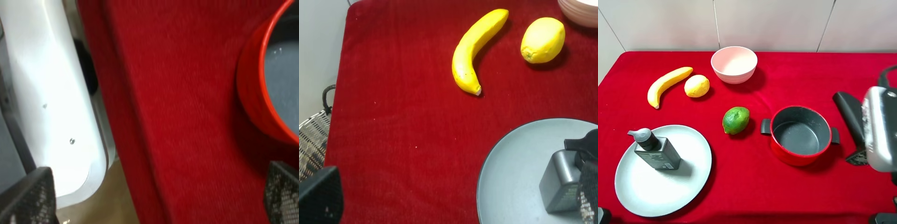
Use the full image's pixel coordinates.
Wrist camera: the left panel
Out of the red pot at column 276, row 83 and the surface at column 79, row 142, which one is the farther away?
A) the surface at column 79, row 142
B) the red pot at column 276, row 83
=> A) the surface at column 79, row 142
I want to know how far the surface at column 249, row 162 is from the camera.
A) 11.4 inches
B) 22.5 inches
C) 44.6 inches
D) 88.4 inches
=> A) 11.4 inches
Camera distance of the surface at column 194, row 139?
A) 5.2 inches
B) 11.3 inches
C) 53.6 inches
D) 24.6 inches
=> B) 11.3 inches
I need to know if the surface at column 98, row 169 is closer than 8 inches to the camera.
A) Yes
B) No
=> B) No
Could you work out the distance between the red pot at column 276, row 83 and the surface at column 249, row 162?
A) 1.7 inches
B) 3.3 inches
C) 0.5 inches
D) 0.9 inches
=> B) 3.3 inches
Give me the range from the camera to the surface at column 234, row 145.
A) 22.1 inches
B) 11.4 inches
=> B) 11.4 inches
